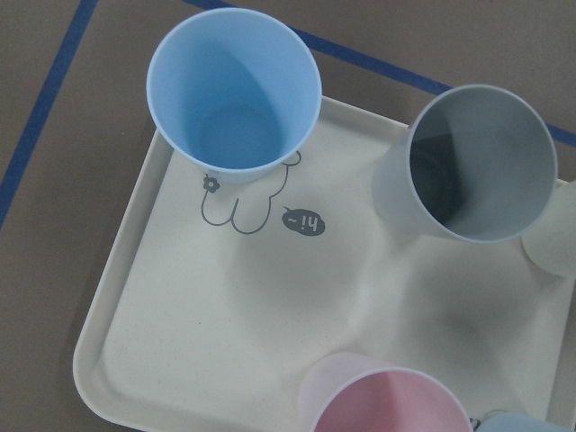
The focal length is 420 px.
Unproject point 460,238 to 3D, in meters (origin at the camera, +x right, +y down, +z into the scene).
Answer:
(0.078, 0.009, 0.190)

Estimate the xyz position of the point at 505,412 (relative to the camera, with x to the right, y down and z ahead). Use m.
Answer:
(0.140, 0.126, 0.269)

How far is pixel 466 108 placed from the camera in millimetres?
218

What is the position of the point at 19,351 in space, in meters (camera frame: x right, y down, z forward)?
(-0.155, 0.077, 0.241)

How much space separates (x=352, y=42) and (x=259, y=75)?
0.089 m

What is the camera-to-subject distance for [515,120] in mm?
212

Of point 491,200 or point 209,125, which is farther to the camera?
point 209,125

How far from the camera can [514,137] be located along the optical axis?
0.718 ft

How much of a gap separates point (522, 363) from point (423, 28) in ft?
0.781

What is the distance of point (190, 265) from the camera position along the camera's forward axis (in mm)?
256

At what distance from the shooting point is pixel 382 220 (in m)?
0.274

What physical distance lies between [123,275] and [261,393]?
10.9cm

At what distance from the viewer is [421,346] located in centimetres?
26.9

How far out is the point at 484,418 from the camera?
270mm

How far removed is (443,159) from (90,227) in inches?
8.86

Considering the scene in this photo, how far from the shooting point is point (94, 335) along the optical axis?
0.240 metres

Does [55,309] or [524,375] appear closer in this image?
[55,309]

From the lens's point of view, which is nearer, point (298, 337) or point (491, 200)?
point (491, 200)

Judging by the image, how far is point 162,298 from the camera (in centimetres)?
25.2

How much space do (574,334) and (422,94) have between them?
0.193 metres

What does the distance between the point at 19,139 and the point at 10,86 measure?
34mm
